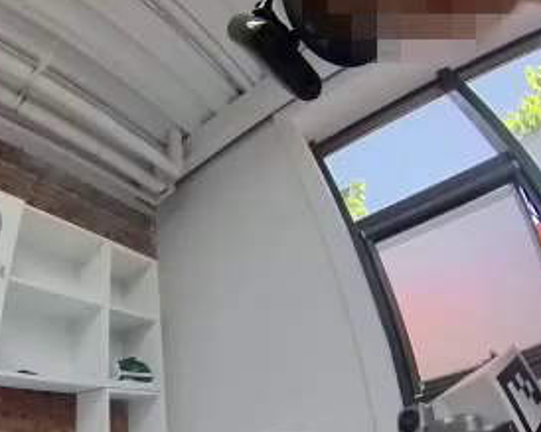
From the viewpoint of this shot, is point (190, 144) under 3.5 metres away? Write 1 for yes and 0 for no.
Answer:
1
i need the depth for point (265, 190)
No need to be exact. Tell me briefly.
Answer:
Close to 1.9 metres.
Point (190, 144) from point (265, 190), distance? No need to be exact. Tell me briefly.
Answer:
Estimated: 0.8 metres.
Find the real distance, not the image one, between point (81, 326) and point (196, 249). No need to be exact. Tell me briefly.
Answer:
Approximately 0.9 metres.
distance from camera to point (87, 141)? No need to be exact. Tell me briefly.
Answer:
The depth is 1.5 metres.
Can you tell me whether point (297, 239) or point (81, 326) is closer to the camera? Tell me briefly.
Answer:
Point (81, 326) is closer to the camera.
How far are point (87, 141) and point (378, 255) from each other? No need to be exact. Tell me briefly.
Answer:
I'd say 1.8 metres.
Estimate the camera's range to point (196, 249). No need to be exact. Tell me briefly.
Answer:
1.9 metres or so.
